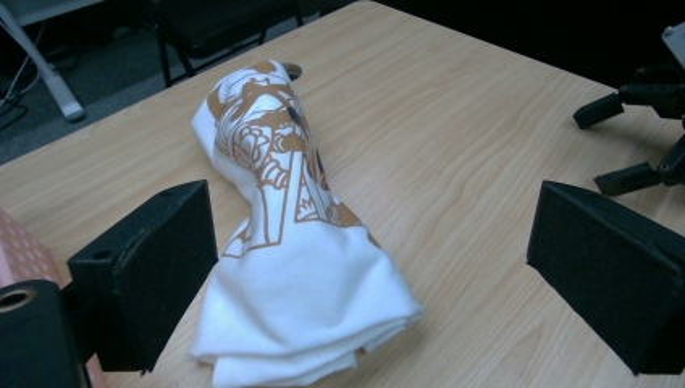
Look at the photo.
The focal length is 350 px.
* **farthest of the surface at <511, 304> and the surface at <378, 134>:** The surface at <378, 134>.
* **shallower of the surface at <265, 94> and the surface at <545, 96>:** The surface at <265, 94>.
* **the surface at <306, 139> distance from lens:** 27.8 centimetres.
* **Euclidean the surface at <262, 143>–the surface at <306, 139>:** 4.5 centimetres.
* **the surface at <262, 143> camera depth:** 24.2 centimetres.
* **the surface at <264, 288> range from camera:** 21.5 centimetres.
